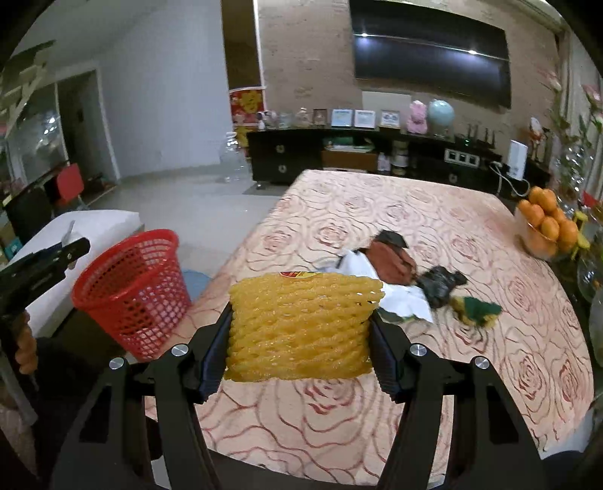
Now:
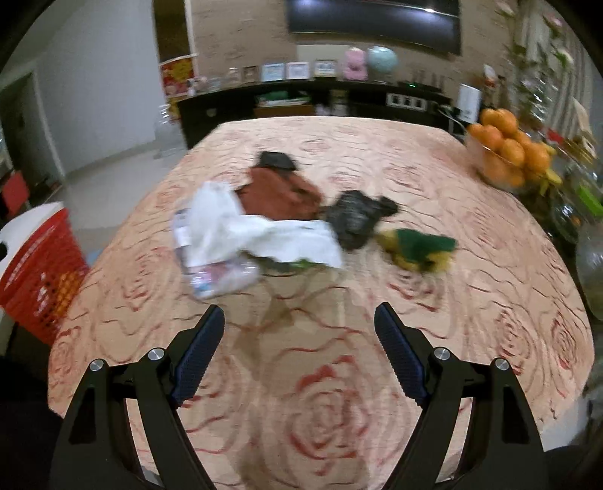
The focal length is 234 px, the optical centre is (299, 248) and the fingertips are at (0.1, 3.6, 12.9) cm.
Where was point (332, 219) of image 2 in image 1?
[423, 286]
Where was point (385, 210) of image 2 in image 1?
[458, 282]
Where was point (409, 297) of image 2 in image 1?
[468, 343]
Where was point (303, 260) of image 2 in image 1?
[412, 316]
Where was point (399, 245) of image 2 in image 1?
[465, 308]
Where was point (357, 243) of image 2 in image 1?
[439, 305]
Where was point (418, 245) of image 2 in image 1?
[477, 309]
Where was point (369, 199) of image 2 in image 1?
[449, 273]
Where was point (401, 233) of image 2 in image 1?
[467, 300]
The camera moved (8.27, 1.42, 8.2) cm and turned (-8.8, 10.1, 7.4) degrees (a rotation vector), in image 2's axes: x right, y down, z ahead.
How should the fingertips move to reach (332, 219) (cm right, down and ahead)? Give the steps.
Same point in image 1: (423, 286)
Lens distortion: too large to triangulate
Depth: about 19.1 cm
Right of the camera = (x - centre x) * depth / focal length = (332 - 299) * 19.1 / 234 = 2.7 cm
Down from the camera = (y - centre y) * depth / focal length = (219 - 248) * 19.1 / 234 = -2.4 cm
Offset = (right, down, depth) - fingertips = (2.7, -2.4, 19.1) - (0.1, 3.6, 12.9) = (2.6, -6.0, 6.2) cm
Is that point where the fingertips would close? no
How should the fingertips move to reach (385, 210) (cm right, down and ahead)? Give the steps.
Same point in image 1: (458, 282)
Lens distortion: too large to triangulate
Depth: about 20.7 cm
Right of the camera: about 8.1 cm
Down from the camera: about -3.6 cm
Offset = (right, down, depth) - fingertips = (8.1, -3.6, 20.7) - (0.1, 3.6, 12.9) = (8.0, -7.2, 7.8) cm
Is that point where the fingertips would close? no
